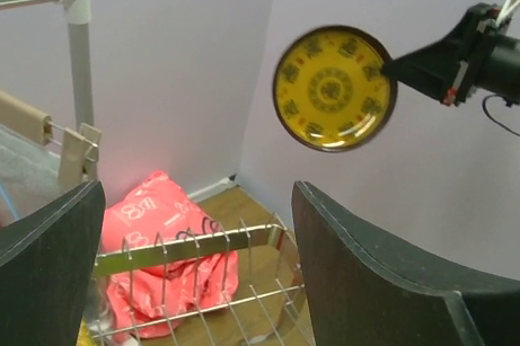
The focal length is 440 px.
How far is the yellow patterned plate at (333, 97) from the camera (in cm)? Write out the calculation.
Real span ~ 14.7 cm
Edges: (318, 28), (349, 149)
Span in pixels = sqrt((349 - 318)**2 + (149 - 28)**2) = 125 px
Distance from the camera = focal length * real span / span in pixels = 440 * 14.7 / 125 = 51.7 cm
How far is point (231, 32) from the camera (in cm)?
88.9
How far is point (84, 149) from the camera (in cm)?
33.9
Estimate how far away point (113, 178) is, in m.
0.87
